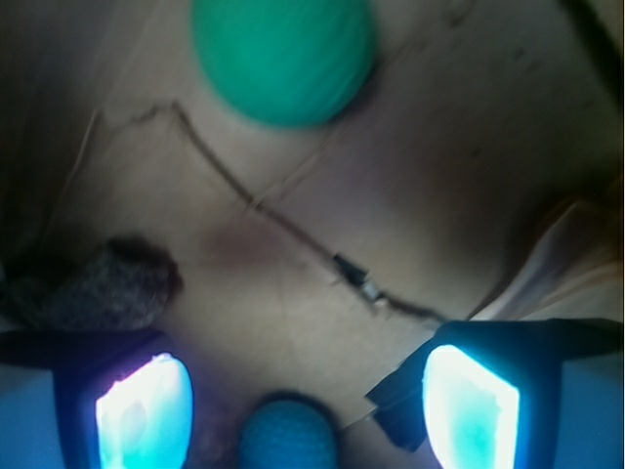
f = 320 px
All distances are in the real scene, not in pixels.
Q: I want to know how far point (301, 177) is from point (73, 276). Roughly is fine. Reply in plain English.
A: 80 millimetres
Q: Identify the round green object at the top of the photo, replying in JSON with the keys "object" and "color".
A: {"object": "ball", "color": "green"}
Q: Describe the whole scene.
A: A dim, blurry view looks down at a pale brownish surface with a green ball at the top, a blue ball at the bottom and a rough grey lump on the left. A thin dark strand, like a cord or twig, runs diagonally across the middle. Two brightly glowing gripper fingers show at the lower left and lower right.
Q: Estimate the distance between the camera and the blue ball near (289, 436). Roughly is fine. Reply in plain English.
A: It's 126 millimetres away.
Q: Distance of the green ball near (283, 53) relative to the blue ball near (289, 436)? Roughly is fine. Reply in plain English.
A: Close to 132 millimetres.
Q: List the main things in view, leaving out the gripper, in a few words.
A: two balls, a rough grey lump, a thin cord-like or twig-like strand, a pale object at the right
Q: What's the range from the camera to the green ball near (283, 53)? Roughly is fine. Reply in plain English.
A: 64 millimetres, roughly.
